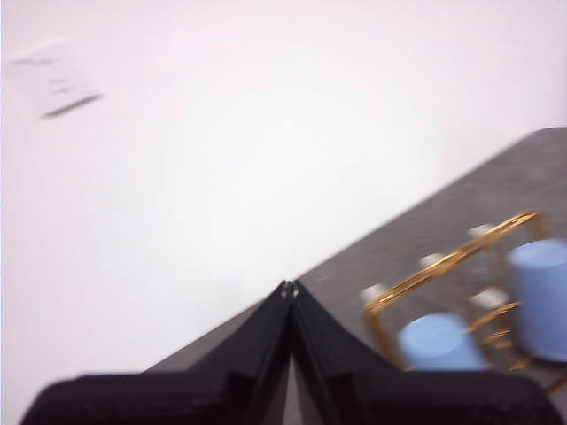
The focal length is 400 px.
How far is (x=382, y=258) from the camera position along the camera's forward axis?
0.79 m

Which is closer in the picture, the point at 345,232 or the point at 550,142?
the point at 345,232

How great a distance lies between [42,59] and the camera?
60.1 centimetres

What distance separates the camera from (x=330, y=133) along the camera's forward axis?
803 millimetres

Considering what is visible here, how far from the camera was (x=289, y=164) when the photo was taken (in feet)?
2.57

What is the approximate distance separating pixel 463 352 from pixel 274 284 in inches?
19.97

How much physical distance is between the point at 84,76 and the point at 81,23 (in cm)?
7.7

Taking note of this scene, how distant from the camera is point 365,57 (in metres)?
0.80

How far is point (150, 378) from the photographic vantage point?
0.06 m

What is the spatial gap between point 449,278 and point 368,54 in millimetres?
457

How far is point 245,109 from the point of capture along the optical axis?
28.76 inches

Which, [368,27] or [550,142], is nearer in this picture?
[368,27]

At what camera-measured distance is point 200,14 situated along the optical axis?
672 mm

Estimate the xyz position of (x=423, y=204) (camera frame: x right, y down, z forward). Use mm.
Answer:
(301, -18, 906)

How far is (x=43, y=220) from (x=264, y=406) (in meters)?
0.69

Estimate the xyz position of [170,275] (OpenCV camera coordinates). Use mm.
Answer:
(-220, 116, 743)

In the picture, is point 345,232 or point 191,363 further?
point 345,232
